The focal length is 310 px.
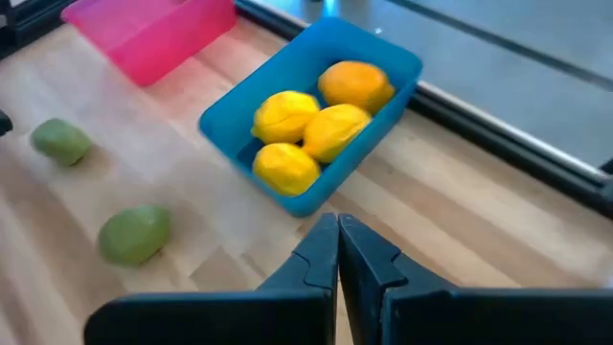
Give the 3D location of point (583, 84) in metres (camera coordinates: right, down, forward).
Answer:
(1.224, -0.399, 1.384)

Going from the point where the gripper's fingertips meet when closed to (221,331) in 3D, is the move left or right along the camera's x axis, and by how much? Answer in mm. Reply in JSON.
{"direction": "left", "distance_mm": 21}

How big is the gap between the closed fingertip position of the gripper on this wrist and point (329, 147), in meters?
0.176

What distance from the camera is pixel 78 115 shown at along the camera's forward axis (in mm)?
384

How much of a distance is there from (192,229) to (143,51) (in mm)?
223

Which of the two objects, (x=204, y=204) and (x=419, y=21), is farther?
(x=419, y=21)

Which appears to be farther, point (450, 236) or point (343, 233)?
point (450, 236)

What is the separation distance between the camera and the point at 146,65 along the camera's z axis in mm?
374

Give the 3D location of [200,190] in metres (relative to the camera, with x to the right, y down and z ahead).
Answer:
(-0.114, 0.017, 0.316)

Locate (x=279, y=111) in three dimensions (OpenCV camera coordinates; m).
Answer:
(-0.031, -0.059, 0.295)

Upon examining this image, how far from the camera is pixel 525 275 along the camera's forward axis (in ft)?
0.816

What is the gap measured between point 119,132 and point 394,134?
0.317m

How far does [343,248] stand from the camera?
0.085 m

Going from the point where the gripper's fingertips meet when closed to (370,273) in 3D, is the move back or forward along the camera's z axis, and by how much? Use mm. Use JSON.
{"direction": "back", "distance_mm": 42}

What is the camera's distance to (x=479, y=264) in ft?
0.842

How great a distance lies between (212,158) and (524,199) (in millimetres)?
307

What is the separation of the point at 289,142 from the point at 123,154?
196 mm

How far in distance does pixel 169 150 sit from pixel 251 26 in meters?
0.216

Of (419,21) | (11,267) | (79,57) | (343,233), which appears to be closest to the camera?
(343,233)

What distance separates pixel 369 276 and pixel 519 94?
166.4 cm

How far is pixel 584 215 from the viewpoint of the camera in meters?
0.267

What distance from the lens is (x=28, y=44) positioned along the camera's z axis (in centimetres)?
46.7

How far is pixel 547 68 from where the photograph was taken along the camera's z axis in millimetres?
1451

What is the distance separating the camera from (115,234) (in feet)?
0.840

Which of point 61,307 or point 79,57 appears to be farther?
point 79,57

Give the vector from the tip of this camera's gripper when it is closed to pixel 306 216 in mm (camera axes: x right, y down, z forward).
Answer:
(-15, 21, 176)

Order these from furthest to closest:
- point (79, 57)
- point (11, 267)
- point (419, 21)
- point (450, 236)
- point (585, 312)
point (419, 21) > point (79, 57) > point (11, 267) > point (450, 236) > point (585, 312)
